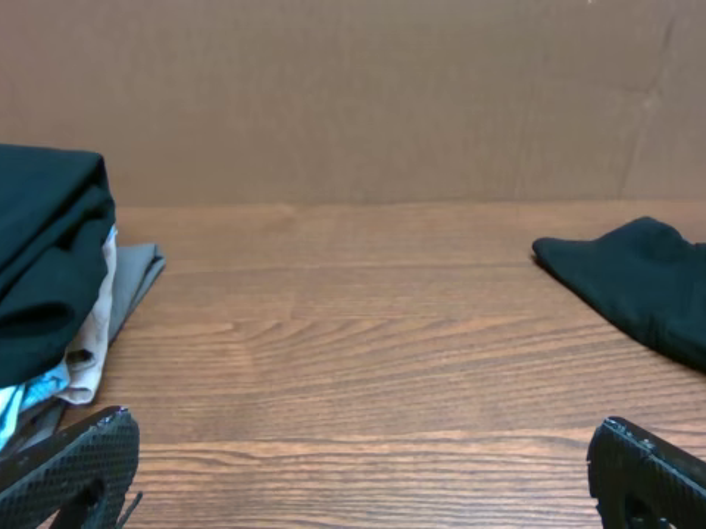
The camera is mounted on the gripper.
Query: The black fabric near (x=5, y=206): still ahead of the fingertips after they advance 440 mm in the direction they face? (yes/no)
Result: No
Query: For alignment with the black fabric near (x=5, y=206), what lateral step should the arm take? Answer in a sentence.
Result: The side-to-side move that centers the gripper on the black fabric near (x=5, y=206) is 241 mm left.
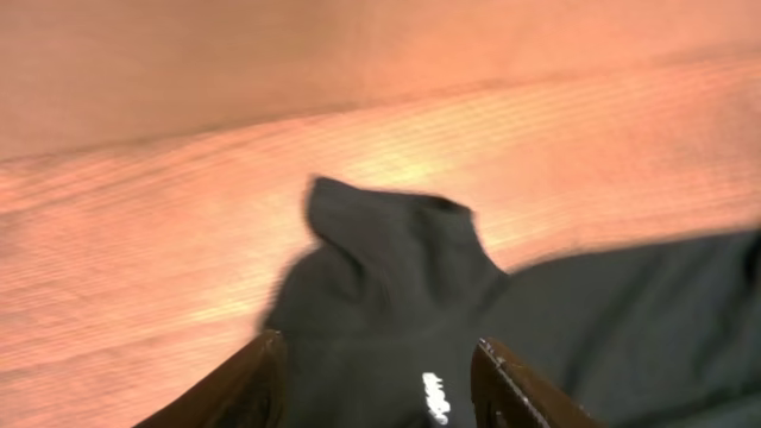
Query: The fabric near (x=630, y=321): still ahead of the fingertips after they advance 400 mm in the direction they face? (yes/no)
Result: No
Query: For alignment with the fabric near (x=630, y=321), what lateral step should the arm take? Answer in a sentence.
Result: The side-to-side move that centers the gripper on the fabric near (x=630, y=321) is 208 mm right.
